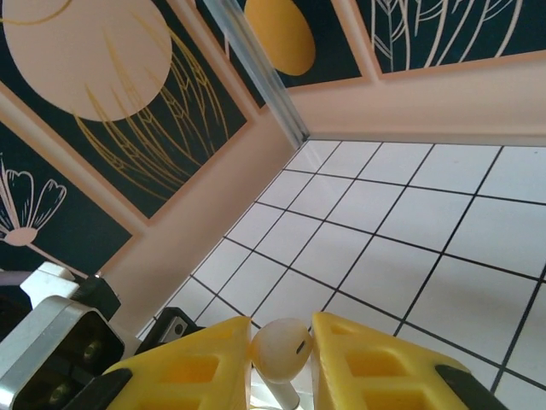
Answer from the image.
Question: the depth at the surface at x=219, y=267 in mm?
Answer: 629

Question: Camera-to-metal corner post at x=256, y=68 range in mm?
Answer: 742

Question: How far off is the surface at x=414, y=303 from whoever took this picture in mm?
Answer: 389

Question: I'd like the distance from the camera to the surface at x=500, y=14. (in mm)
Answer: 404

